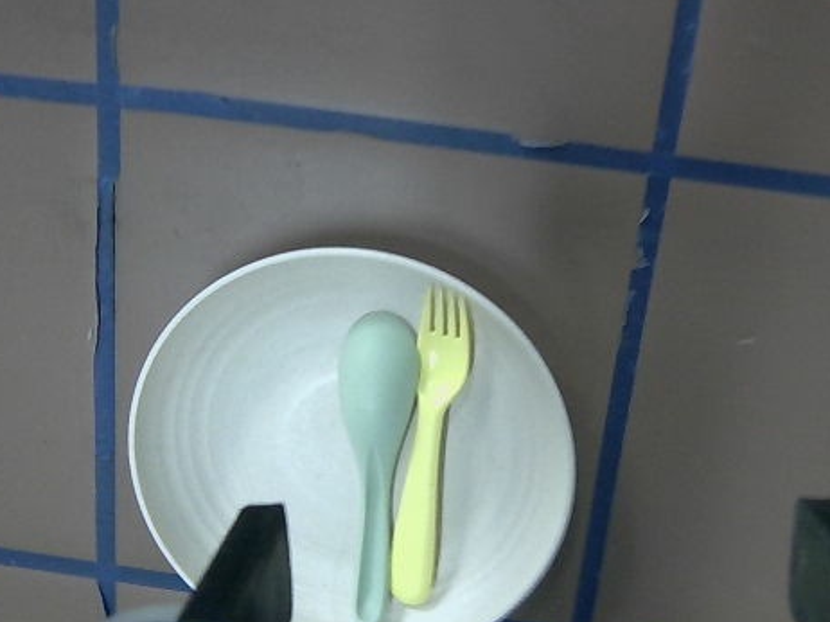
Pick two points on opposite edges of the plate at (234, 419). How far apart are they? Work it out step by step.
Real size ~ 20.1 cm
Edge pixels: (166, 329), (543, 573)
Size in pixels = sqrt((543 - 166)**2 + (573 - 329)**2) = 449 px
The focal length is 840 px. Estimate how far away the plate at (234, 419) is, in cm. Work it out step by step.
Depth = focal length * real size / size in pixels = 840 * 20.1 / 449 = 37.6 cm
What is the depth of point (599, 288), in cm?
37.5
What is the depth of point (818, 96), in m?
0.348
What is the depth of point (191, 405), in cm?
38.3
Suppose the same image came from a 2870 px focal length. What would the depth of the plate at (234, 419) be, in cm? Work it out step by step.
Depth = focal length * real size / size in pixels = 2870 * 20.1 / 449 = 128.5 cm
